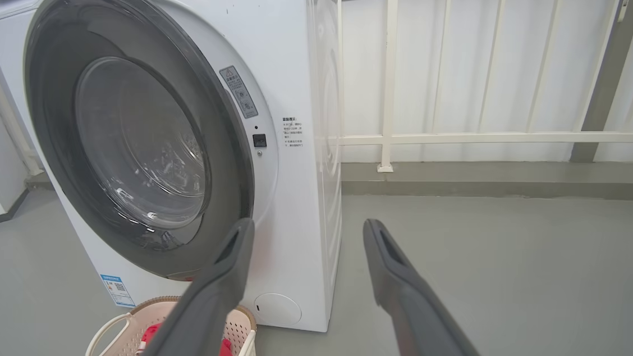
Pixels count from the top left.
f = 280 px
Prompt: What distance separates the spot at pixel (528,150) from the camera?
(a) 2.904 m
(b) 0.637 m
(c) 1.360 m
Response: c

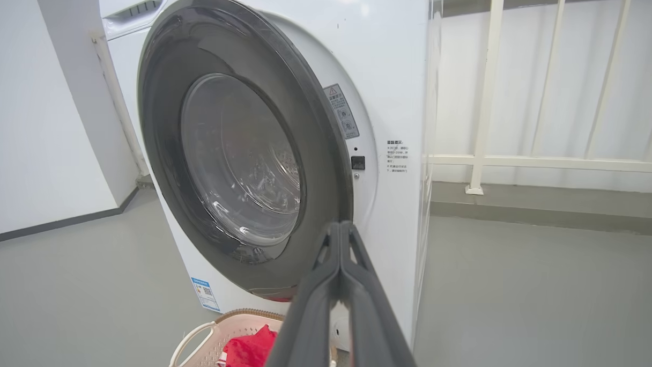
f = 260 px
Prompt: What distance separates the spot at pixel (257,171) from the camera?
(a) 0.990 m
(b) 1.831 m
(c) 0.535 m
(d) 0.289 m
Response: c

